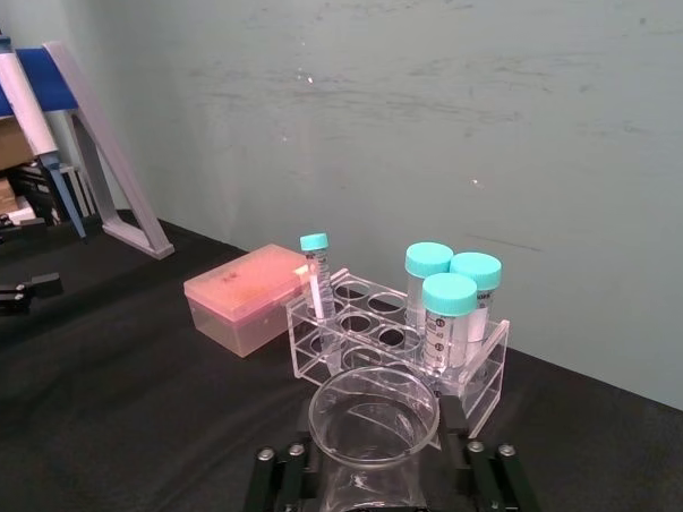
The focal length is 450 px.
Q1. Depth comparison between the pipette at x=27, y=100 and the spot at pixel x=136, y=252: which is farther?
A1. spot at pixel x=136, y=252

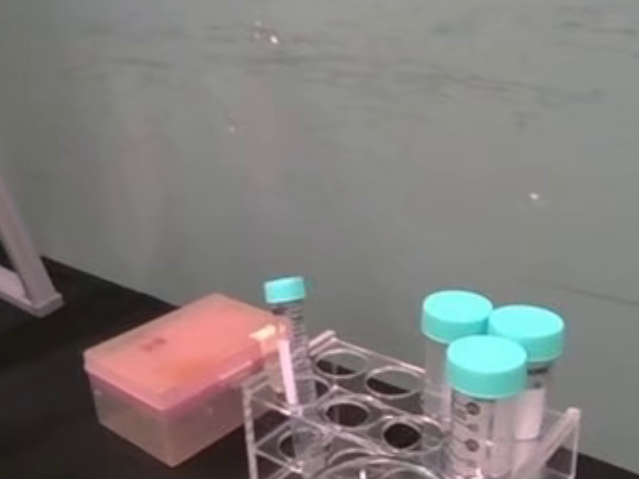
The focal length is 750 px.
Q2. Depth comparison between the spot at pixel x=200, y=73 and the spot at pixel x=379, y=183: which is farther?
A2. spot at pixel x=200, y=73

